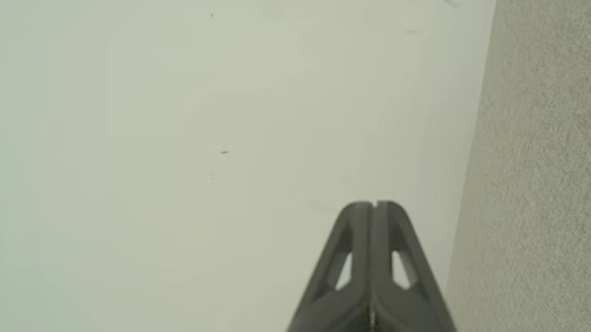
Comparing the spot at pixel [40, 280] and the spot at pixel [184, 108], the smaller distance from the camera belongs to the spot at pixel [184, 108].
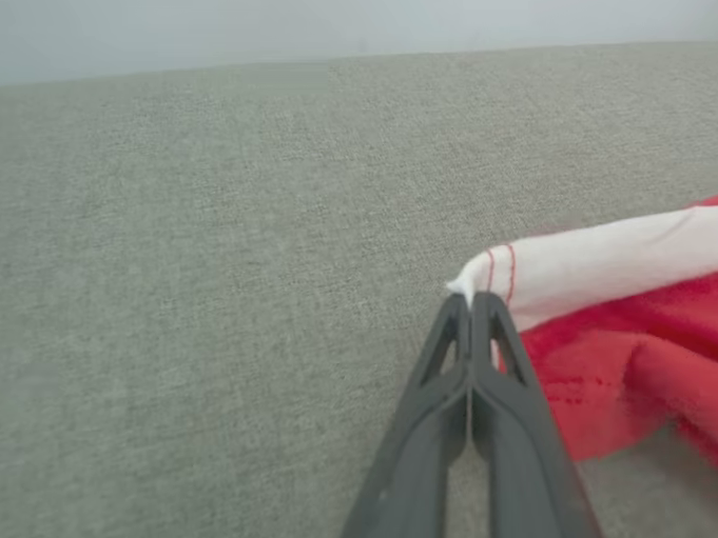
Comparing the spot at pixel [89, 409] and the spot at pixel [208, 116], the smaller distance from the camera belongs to the spot at pixel [89, 409].
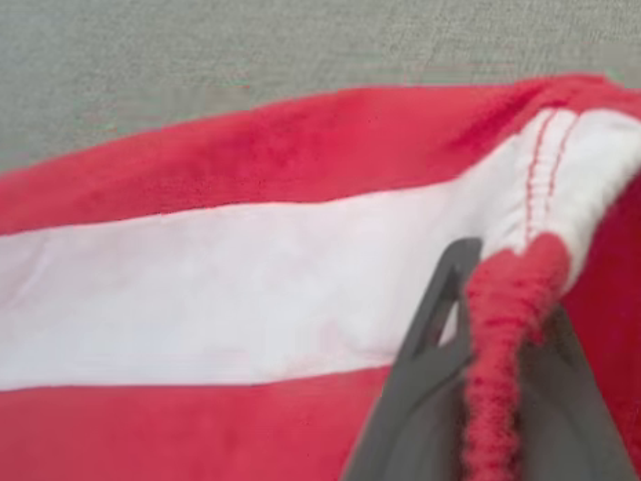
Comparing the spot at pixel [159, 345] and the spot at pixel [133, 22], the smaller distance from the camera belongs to the spot at pixel [159, 345].
